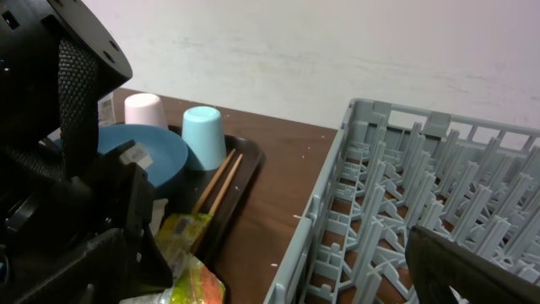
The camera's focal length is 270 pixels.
Query: Seen from the wrist camera, if the arm fetches the white cup at pixel (143,105) and brings it back to the gripper's starting point, is the trip back a move to the left?
Result: no
Query: If the robot was trying to centre the big square grey plastic rack at pixel (413,176), did its aim overshoot to the right?
Result: no
Query: To push the white cup at pixel (143,105) away from the gripper, which side of it should your hand go on, right or left, as seen from the camera?
Result: right
